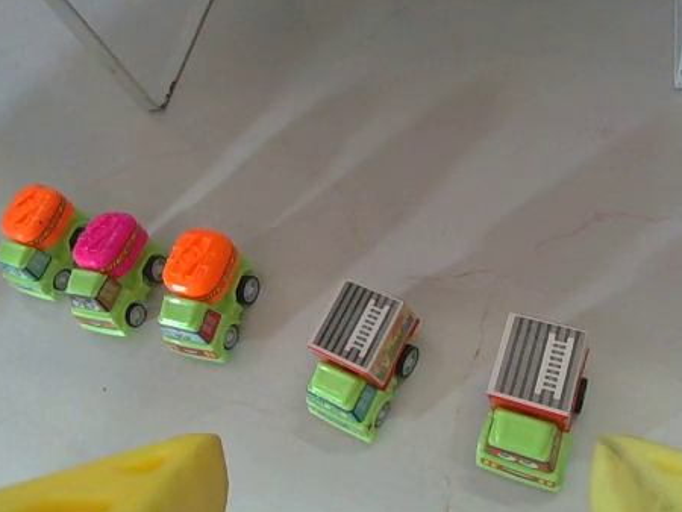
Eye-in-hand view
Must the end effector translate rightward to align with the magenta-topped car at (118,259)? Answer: no
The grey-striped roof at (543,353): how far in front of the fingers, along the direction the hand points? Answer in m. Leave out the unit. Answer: 0.085
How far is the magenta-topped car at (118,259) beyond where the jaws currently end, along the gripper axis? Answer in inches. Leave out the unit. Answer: 6.4
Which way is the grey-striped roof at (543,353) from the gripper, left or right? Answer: right
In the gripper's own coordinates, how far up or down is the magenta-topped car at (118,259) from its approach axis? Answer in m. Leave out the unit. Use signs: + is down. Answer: 0.049
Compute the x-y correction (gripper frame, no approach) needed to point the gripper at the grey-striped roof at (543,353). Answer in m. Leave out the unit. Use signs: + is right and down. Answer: 0.043, 0.041
